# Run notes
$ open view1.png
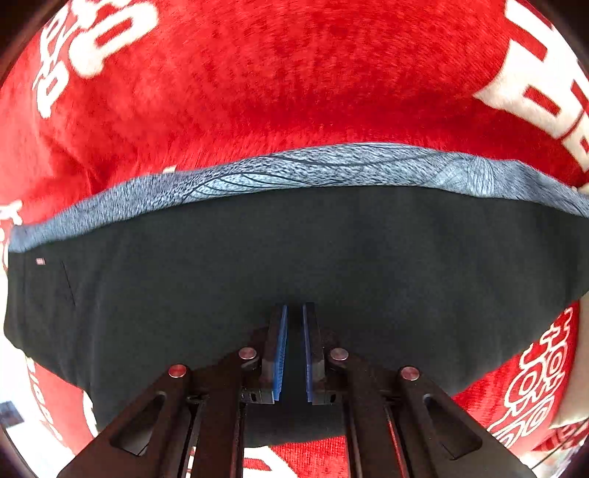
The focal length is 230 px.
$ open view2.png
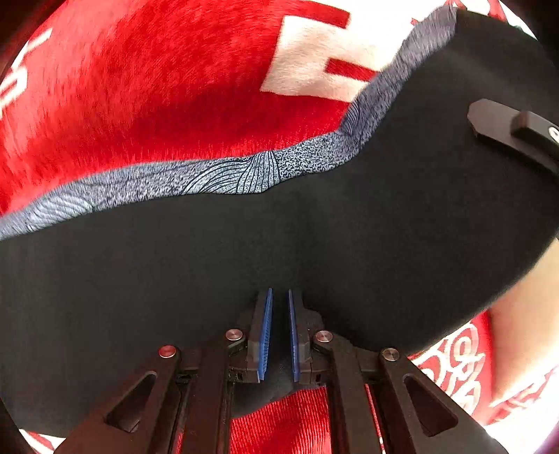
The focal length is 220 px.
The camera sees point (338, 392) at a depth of 1.9 inches.
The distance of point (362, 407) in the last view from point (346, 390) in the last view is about 0.3 inches.
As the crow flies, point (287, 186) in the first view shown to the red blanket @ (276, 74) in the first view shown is 3.1 inches.
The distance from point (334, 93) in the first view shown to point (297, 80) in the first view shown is 1.1 inches.
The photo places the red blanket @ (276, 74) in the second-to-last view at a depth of 4.5 inches.
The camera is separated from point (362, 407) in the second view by 1.7 inches.
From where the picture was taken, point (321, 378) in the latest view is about 2.7 inches away.
